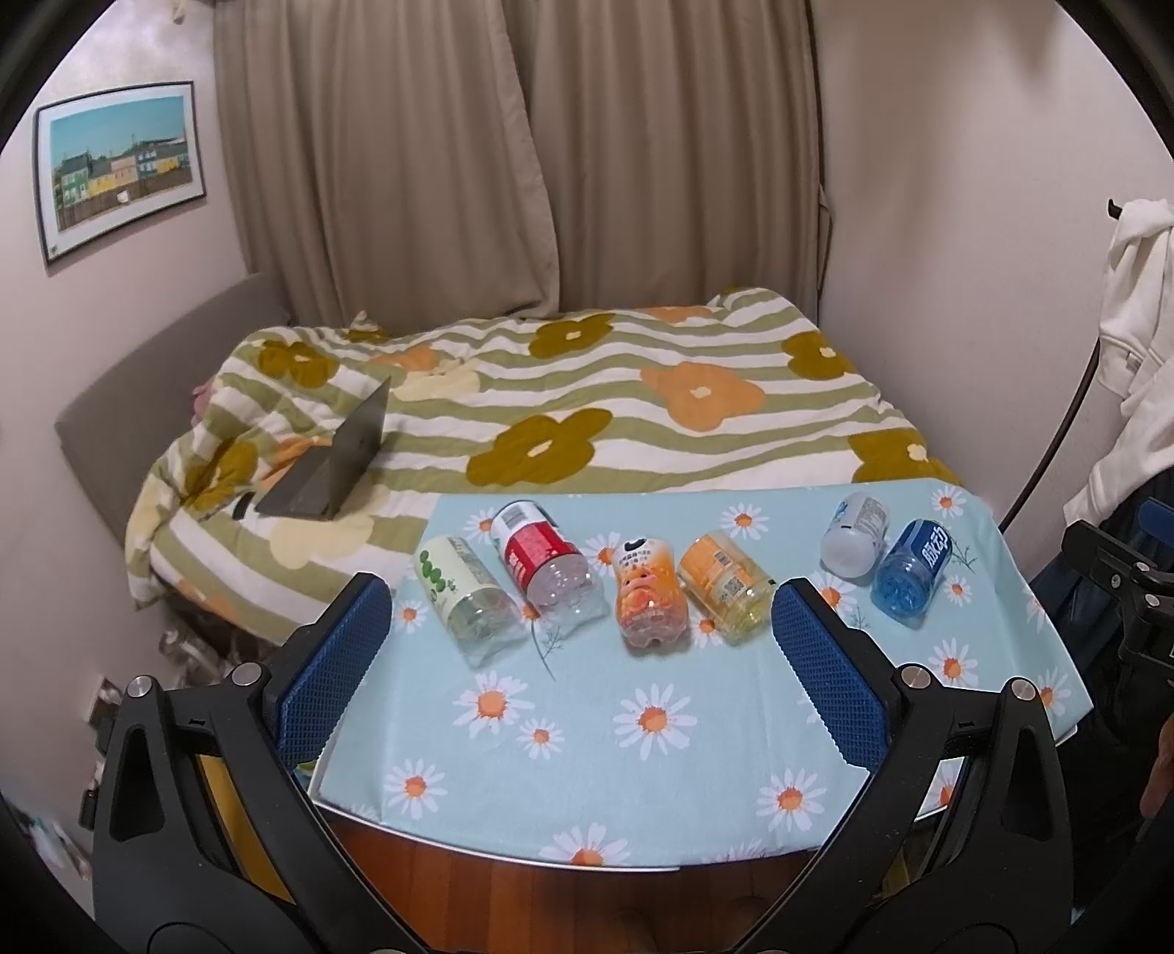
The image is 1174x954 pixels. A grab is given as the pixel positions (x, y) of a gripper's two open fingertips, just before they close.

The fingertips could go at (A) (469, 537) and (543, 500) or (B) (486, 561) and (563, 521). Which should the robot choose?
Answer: B

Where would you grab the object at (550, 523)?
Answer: [[489, 560], [566, 531]]

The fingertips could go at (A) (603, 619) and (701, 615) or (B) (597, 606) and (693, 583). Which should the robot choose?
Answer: A

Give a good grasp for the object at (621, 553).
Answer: [[605, 626], [695, 602]]

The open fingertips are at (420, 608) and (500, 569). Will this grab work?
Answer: Yes

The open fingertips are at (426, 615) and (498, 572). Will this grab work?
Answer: Yes

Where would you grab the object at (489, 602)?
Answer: [[423, 611], [496, 567]]

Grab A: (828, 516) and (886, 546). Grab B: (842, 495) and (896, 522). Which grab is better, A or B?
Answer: A

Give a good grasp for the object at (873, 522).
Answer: [[818, 531], [891, 533]]

